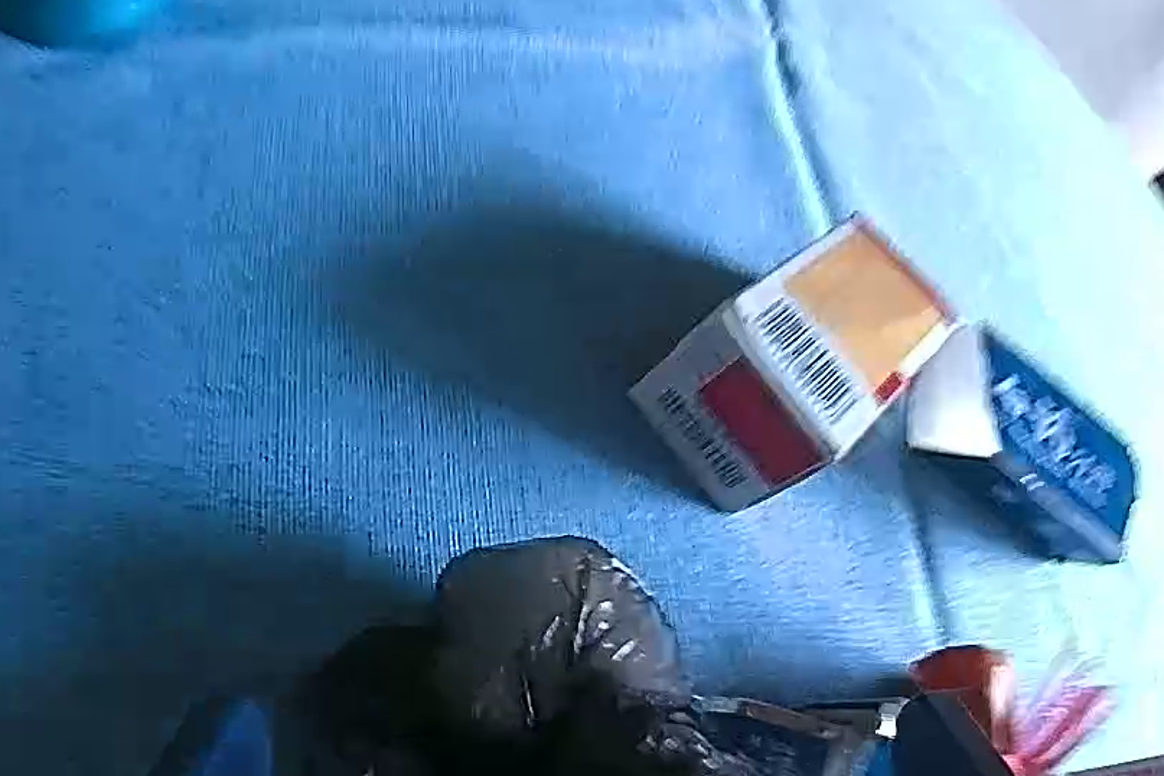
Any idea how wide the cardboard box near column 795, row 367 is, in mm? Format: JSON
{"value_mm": 47}

